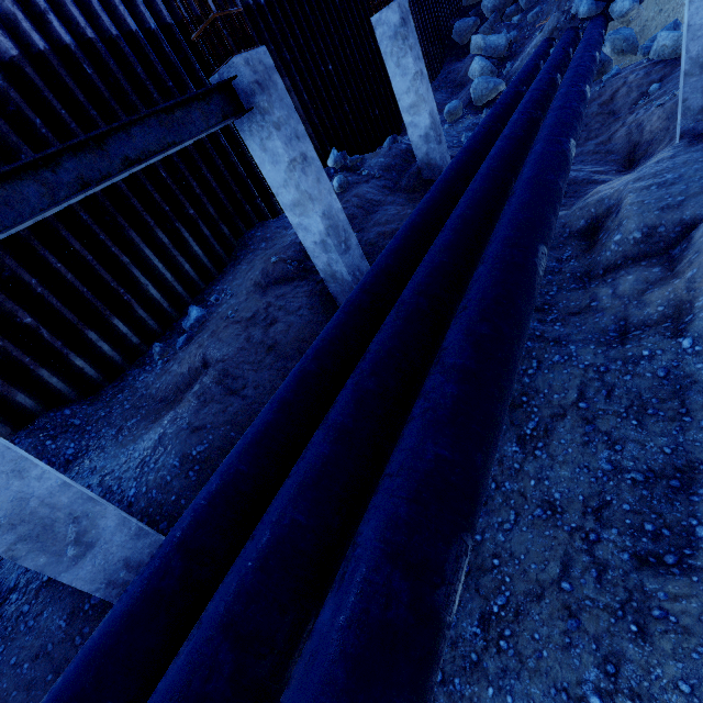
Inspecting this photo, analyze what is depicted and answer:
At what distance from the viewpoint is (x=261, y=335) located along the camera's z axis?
6406mm

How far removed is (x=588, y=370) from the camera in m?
4.29

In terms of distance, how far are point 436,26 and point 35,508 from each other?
25212 millimetres

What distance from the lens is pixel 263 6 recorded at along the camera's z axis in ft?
32.6

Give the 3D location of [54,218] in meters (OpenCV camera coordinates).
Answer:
(-5.39, -2.42, 6.37)

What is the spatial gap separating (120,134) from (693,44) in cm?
868

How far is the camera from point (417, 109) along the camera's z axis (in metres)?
8.20

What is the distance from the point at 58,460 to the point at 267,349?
3770mm

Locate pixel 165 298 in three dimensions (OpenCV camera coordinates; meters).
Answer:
(-4.21, -1.20, 7.95)

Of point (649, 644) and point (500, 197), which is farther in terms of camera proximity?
point (500, 197)

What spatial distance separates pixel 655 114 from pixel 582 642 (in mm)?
11153

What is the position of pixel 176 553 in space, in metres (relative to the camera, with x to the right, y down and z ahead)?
(-1.32, 1.51, 2.64)

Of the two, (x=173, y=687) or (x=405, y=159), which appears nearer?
(x=173, y=687)

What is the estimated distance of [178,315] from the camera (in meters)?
8.11

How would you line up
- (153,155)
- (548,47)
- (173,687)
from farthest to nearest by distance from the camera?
(548,47) > (153,155) > (173,687)

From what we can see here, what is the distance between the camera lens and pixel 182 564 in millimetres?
2590

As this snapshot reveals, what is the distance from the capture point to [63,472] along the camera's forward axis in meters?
5.61

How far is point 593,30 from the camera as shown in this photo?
1080cm

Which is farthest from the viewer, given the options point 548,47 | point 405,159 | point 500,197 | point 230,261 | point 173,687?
point 548,47

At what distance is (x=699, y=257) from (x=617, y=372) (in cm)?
179

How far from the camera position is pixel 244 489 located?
2.94 meters

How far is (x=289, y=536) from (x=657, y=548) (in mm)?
3116

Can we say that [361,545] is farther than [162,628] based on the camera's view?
No
